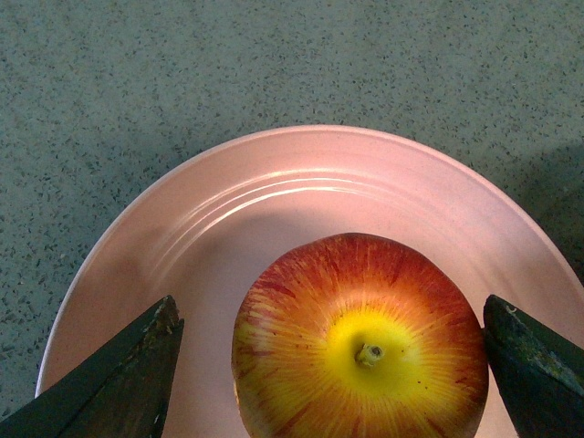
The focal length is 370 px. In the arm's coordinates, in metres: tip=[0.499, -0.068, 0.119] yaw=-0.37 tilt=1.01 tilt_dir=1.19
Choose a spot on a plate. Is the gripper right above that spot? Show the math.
Plate: pixel (268, 192)
Going straight down, the gripper lands at: (323, 300)
Error right in the image ≈ -0.019 m
Error up in the image ≈ 0.065 m
Image right, in the arm's axes = (cos(yaw), sin(yaw)) = (cos(-0.37), sin(-0.37)) = (0.932, -0.362)
Image up, in the arm's axes = (-sin(yaw), cos(yaw)) = (0.362, 0.932)
Move = error right × image right + error up × image up = -0.019 × (0.932, -0.362) + 0.065 × (0.362, 0.932) = (0.006, 0.067) m
Target = tip + move = (0.499, -0.068) + (0.006, 0.067) = (0.505, -0.001) m
Length of the move = √(0.006² + 0.067²) = 0.067 m
Lined up (within 0.02 m)? 0.067 ≥ 0.02, so no
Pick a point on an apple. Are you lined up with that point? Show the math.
Apple: pixel (358, 341)
Going straight down, the gripper lands at: (323, 300)
Error right in the image ≈ 0.008 m
Error up in the image ≈ -0.012 m
Image right, in the arm's axes = (cos(yaw), sin(yaw)) = (cos(-0.37), sin(-0.37)) = (0.932, -0.362)
Image up, in the arm's axes = (-sin(yaw), cos(yaw)) = (0.362, 0.932)
Move = error right × image right + error up × image up = 0.008 × (0.932, -0.362) + (-0.012) × (0.362, 0.932) = (0.003, -0.014) m
Target = tip + move = (0.499, -0.068) + (0.003, -0.014) = (0.502, -0.082) m
Length of the move = √(0.003² + (-0.014)²) = 0.014 m
Lined up (within 0.02 m)? 0.014 < 0.02, so yes
